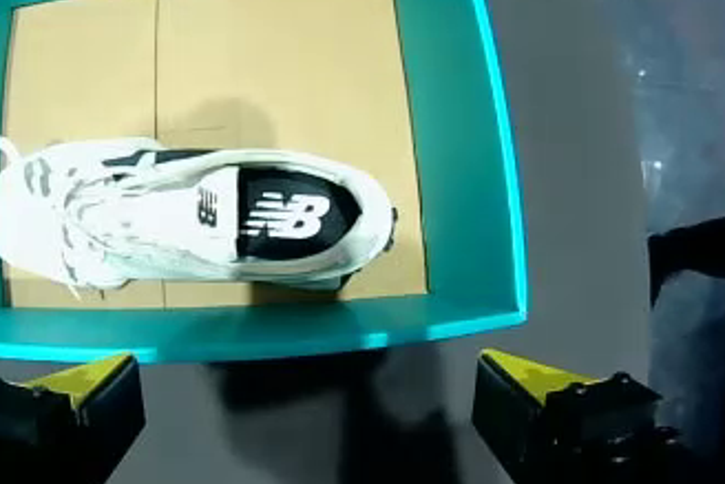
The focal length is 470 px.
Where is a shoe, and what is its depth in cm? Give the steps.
Pixel: (129, 208)
Edge pixels: (187, 151), (187, 279)
Apparent span = 279 - 151 = 128 px
True span ≈ 7.4 cm
Distance from the camera = focal length × true span / apparent span = 470 × 7.4 / 128 = 27.2 cm
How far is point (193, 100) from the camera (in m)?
0.364
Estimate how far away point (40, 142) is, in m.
0.344
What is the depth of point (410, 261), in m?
0.369
